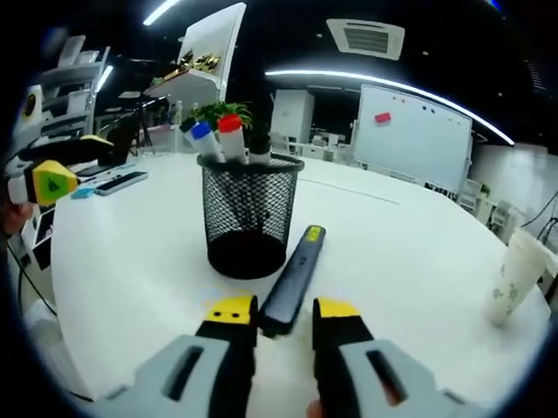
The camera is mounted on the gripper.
Prompt: Does the gap between the lens and the surface at column 396, row 211 exceed 0.28 m? Answer yes or no.
Response: Yes

Prompt: In this picture, how far from the camera is the surface at column 227, row 169? Answer in a sentence.
Response: From the viewpoint of this photo, the surface at column 227, row 169 is 0.106 m away.

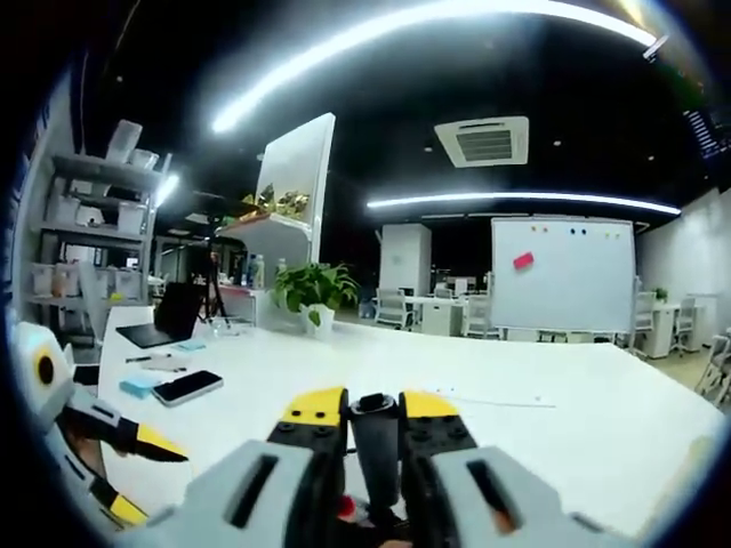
Prompt: Does the gap between the lens and the surface at column 226, row 251 exceed 9 m? Answer yes or no.
Response: No

Prompt: In this picture, how far from the camera is the surface at column 578, row 308? Answer in a sentence.
Response: From the viewpoint of this photo, the surface at column 578, row 308 is 0.897 m away.

